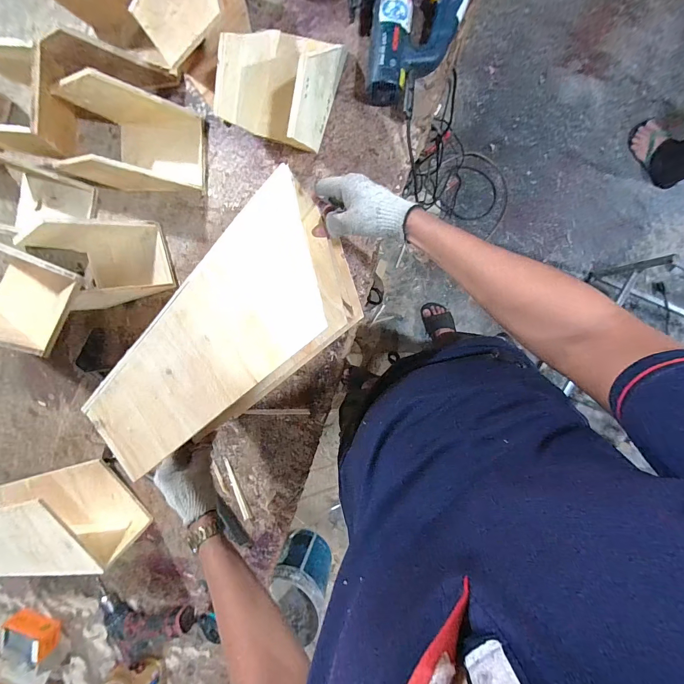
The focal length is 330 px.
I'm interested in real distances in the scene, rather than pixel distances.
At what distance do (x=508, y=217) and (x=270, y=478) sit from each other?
3.942 ft

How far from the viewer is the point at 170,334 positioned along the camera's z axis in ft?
1.307

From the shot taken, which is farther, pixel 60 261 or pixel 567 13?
pixel 567 13

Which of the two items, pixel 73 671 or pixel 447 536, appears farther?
pixel 73 671

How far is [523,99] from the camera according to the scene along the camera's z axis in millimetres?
1180

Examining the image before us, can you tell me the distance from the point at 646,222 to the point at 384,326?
974mm

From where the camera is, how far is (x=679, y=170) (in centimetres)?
109.4

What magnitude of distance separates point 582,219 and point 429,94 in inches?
37.10

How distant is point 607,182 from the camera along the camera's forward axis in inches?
45.71

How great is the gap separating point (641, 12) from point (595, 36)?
155 millimetres

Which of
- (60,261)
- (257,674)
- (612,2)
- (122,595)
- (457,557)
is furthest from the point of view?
(612,2)

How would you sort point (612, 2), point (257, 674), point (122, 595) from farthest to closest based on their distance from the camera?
1. point (612, 2)
2. point (122, 595)
3. point (257, 674)

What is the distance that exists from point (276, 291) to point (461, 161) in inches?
45.74

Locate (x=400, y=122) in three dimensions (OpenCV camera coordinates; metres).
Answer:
(0.103, -0.387, 0.581)

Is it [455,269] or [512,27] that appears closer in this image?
[455,269]

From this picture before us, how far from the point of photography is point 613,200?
1160mm

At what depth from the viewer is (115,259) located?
26.52 inches

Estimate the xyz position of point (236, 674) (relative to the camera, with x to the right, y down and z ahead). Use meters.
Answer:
(-0.118, 0.372, 0.368)

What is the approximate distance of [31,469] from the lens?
2.540ft

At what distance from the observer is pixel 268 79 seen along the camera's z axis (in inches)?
23.01

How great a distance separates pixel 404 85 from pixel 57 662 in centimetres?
145.6

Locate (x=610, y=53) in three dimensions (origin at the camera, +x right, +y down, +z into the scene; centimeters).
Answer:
(91.4, -98.1, 111.7)

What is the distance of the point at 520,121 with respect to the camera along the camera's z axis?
1.192 metres
